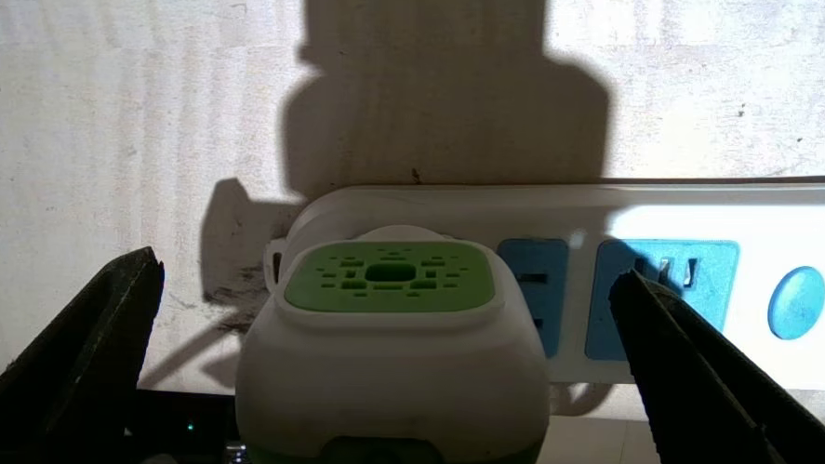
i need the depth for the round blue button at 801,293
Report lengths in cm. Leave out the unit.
15.0
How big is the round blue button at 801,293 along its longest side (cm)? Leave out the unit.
1.9
